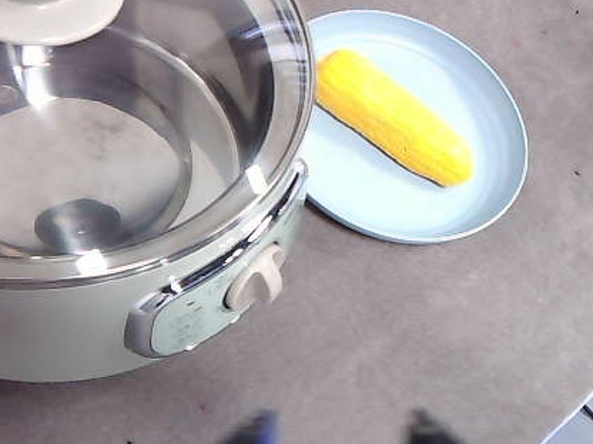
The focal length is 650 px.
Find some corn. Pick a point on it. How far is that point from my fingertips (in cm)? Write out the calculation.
Where the fingertips would meet: at (339, 431), depth ≈ 13.3 cm
Corn: at (355, 90), depth ≈ 44.3 cm
Ahead = object depth - fingertip depth = 44.3 - 13.3 = 31.0 cm
Right of the fingertips ≈ 1.1 cm
Down from the fingertips ≈ -17.2 cm
Straight-line distance = √(ahead² + right² + down²) = √(31.0² + 1.1² + (-17.2)²) = 35.5 cm
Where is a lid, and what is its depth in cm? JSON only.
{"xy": [96, 157], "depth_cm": 37.4}
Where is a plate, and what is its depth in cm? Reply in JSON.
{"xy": [355, 182], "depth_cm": 45.3}
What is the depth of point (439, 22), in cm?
54.5
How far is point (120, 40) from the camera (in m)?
0.364
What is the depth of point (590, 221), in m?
0.499
